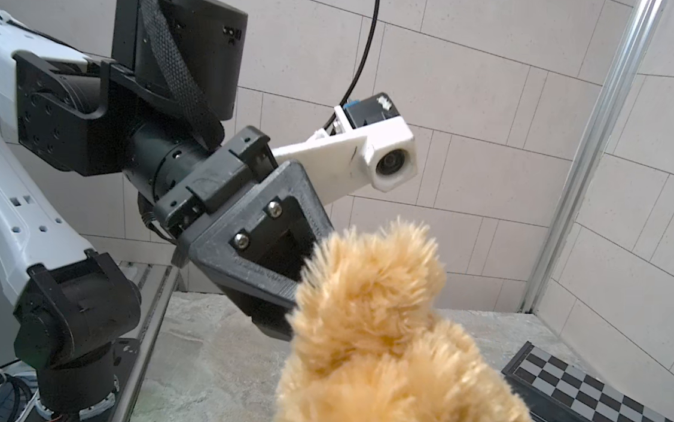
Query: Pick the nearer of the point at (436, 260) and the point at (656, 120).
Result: The point at (436, 260), by the look of it.
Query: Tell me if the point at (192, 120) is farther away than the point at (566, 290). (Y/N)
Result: N
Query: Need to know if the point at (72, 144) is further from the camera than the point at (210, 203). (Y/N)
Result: Y
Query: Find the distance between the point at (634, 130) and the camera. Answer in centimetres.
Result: Looks like 69.4 centimetres.
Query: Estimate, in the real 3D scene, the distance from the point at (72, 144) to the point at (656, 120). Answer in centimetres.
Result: Just about 80.4 centimetres.
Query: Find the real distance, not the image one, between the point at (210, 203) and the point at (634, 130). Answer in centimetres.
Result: They're about 78.0 centimetres apart.
